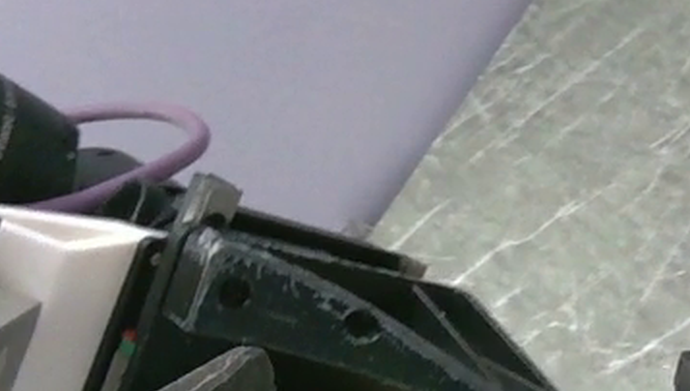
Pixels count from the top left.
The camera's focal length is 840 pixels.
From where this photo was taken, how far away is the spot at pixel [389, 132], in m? Depth: 0.793 metres.
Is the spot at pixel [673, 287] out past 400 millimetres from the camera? Yes.
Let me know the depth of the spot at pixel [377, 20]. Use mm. It's about 730 millimetres away.
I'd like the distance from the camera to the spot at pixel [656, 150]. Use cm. Maybe 57.3 centimetres.
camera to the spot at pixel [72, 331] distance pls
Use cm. About 20.7 centimetres.
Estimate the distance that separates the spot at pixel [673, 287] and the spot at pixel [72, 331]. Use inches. Straight line: 16.7 inches.
